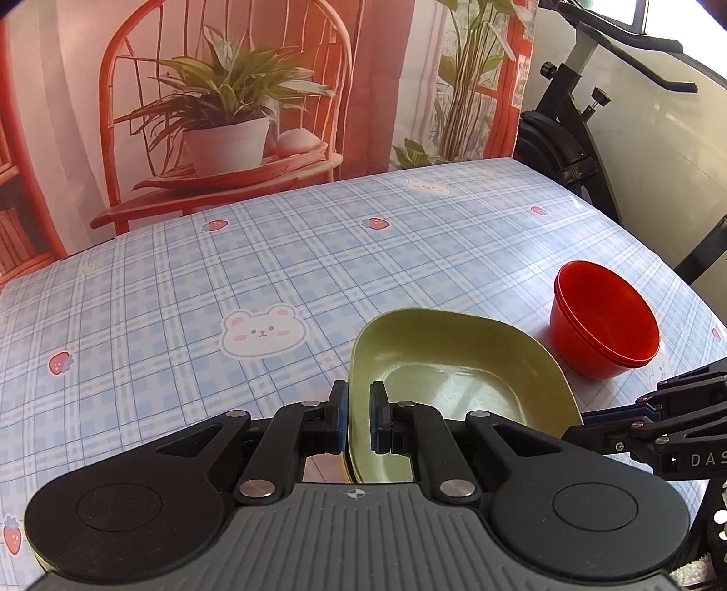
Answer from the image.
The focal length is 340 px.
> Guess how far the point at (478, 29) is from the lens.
About 48.3 cm.
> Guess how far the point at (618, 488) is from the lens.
About 4.7 cm.
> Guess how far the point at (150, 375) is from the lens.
About 20.8 cm.
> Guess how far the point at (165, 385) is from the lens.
About 20.4 cm.
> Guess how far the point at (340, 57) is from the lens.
About 43.6 cm.
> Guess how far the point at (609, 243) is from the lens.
About 40.3 cm.
